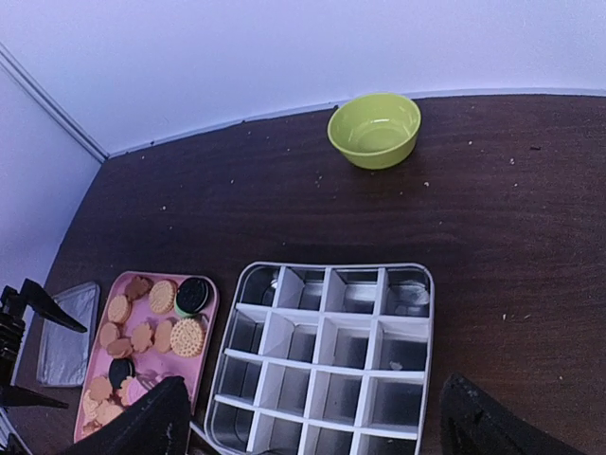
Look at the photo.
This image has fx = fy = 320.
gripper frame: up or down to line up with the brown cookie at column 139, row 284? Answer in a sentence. In the tool frame, pointing straight at the brown cookie at column 139, row 284 requires the gripper to move down.
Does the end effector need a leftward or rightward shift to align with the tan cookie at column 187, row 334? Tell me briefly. Left, I think.
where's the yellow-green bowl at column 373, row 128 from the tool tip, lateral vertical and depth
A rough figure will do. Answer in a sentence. Move the gripper 0.08 m right, 0.04 m up and 0.36 m forward.
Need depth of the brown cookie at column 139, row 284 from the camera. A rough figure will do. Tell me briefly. Somewhere near 0.42 m.
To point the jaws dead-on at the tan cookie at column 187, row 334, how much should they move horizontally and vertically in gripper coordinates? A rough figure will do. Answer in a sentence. To center the tan cookie at column 187, row 334 on the tool axis, the gripper moves 0.14 m left and 0.16 m down.
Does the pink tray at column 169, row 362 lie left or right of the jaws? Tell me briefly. The pink tray at column 169, row 362? left.
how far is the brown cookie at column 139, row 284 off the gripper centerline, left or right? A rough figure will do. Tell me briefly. For the brown cookie at column 139, row 284: 0.25 m left.
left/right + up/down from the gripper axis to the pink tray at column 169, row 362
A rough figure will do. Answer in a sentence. The sideways and vertical offset from the gripper's axis to the pink tray at column 169, row 362 is 0.17 m left and 0.20 m down.
